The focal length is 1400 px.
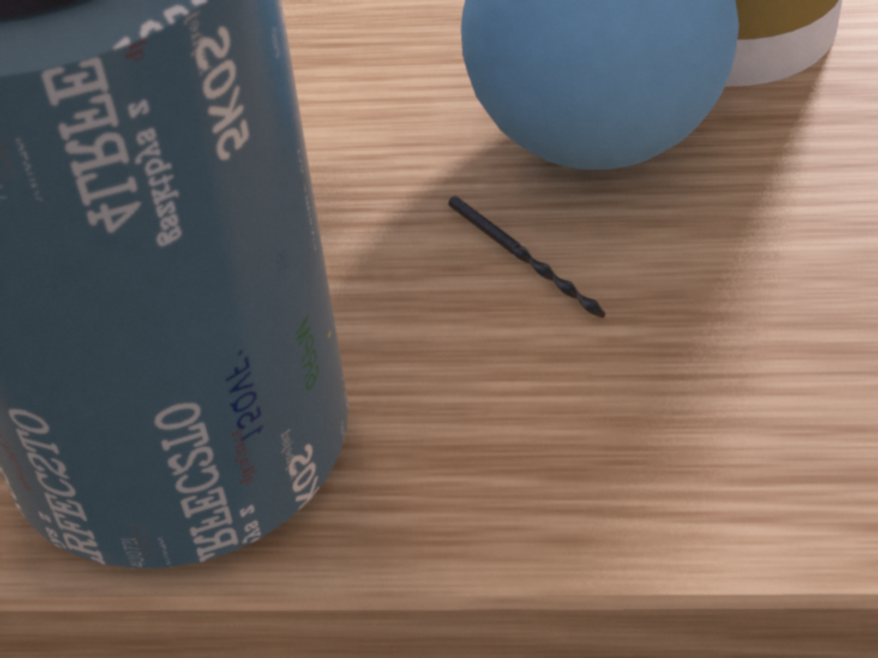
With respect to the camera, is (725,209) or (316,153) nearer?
(725,209)

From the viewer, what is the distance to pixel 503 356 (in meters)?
0.314

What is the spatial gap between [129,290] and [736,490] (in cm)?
13.3

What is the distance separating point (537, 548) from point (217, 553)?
0.207 ft

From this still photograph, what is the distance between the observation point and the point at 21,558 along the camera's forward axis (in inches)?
11.21

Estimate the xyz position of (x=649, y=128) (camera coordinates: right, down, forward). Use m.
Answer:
(0.048, -0.046, 0.322)

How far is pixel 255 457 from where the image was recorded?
0.858ft

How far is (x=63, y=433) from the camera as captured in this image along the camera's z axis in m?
0.245

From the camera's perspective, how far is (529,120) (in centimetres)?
32.5

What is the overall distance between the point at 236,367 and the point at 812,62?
0.685 feet

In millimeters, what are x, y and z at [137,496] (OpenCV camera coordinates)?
(-55, 31, 257)

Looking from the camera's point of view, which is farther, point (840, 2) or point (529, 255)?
point (840, 2)

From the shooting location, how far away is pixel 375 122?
375 mm

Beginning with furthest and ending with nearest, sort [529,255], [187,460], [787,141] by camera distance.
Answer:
[787,141]
[529,255]
[187,460]

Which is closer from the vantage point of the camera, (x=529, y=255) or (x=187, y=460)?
(x=187, y=460)

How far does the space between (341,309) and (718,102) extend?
0.121 metres

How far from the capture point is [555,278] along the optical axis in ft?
1.071

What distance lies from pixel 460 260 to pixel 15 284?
0.139m

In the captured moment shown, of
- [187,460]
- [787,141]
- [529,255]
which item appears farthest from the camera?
[787,141]

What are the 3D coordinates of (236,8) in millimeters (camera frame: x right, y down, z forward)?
(-30, -47, 204)

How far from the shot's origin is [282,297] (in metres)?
0.245

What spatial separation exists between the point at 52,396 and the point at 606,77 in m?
0.144

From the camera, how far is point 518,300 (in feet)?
1.071
